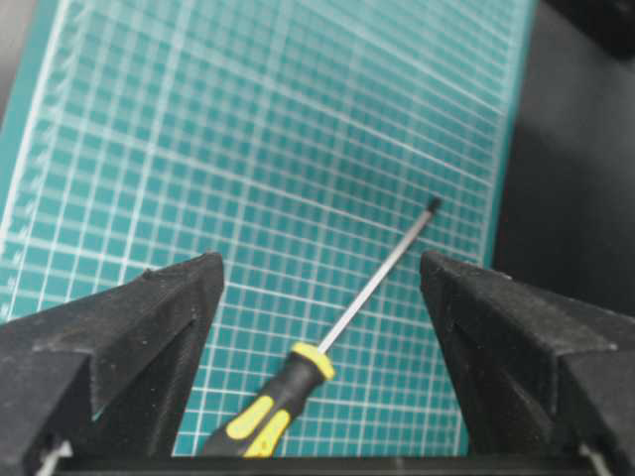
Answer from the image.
the spot at pixel column 70, row 216 depth value = 26 cm
deeper of the spot at pixel column 22, row 299 and the spot at pixel column 577, row 188 = the spot at pixel column 577, row 188
the spot at pixel column 40, row 115 or the spot at pixel column 611, row 120 farther away = the spot at pixel column 611, row 120
depth to the spot at pixel column 77, row 365 = 8 cm
line length the spot at pixel column 70, row 216 to the spot at pixel column 22, row 299 = 4 cm
